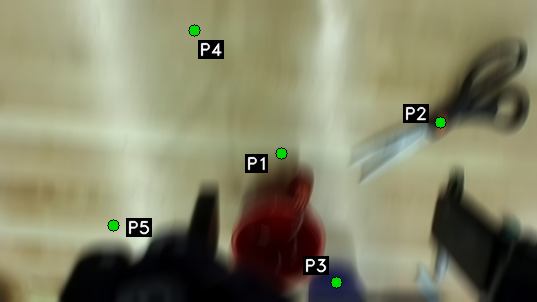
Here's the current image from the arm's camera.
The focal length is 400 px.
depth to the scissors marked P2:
0.417 m.
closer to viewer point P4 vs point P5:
Point P4.
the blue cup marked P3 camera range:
0.447 m.
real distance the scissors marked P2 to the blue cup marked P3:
0.208 m.
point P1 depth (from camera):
0.439 m.
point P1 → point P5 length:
0.217 m.
